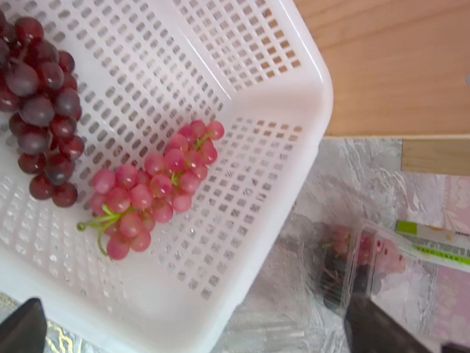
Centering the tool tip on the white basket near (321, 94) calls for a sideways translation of 11.5 centimeters right.
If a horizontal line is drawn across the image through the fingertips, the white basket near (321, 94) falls above it.
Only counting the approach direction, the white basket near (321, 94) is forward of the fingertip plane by 20.7 centimeters.
